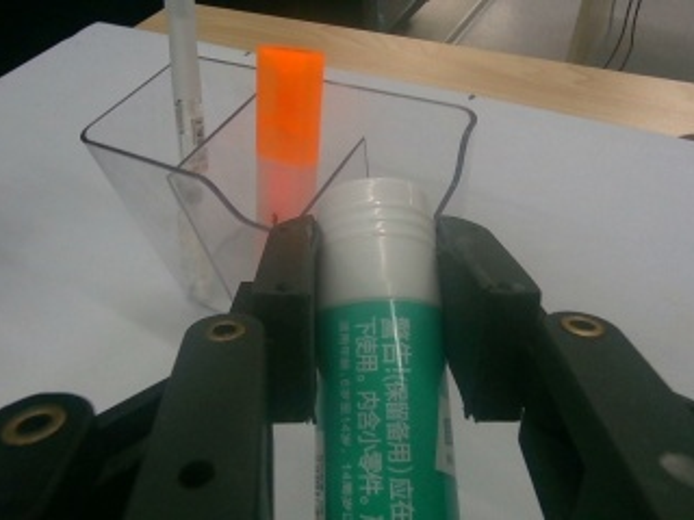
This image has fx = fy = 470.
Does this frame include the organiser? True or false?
True.
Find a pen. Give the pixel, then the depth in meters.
(183, 76), 0.188 metres
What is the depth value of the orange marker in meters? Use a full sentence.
The distance from the camera to the orange marker comes out to 0.170 metres.
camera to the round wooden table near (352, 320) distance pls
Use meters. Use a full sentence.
I can't see the round wooden table here.
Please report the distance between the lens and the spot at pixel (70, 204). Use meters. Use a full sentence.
Measured from the camera, the spot at pixel (70, 204) is 0.301 metres away.
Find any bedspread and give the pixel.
The camera can't see the bedspread from here.
